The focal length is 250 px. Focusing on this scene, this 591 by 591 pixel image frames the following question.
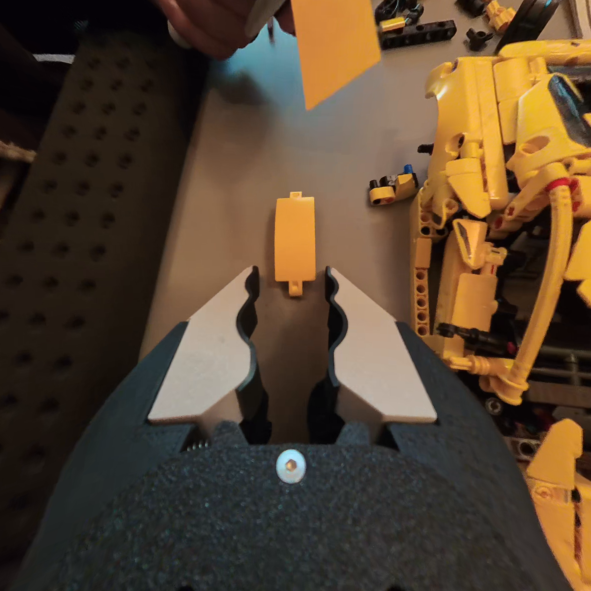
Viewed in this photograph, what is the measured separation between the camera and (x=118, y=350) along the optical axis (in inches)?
5.54

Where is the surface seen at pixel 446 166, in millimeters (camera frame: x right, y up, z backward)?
(71, 61, -117)

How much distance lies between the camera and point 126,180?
6.23 inches

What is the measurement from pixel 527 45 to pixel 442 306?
13.7cm

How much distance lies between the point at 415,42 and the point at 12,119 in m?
0.308

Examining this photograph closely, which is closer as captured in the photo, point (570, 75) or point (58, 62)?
point (570, 75)

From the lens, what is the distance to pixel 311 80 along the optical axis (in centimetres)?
7.4

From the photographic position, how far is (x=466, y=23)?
19.6cm

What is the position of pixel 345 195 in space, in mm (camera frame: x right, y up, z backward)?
(34, 68, -168)

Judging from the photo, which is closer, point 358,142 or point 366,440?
point 366,440

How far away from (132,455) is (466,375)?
0.463 feet

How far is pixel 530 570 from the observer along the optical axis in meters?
0.040

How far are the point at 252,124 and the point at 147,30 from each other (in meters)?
0.108

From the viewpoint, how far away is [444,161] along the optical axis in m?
0.125

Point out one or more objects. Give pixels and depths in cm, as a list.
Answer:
- curved yellow panel (295,239): 14.6 cm
- grey table (256,166): 17.9 cm
- yellow-orange sheet (335,47): 7.0 cm
- yellow lego model (498,255): 10.8 cm

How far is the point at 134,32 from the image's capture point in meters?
0.190

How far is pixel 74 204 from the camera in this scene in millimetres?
156

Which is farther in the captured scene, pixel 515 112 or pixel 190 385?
pixel 515 112
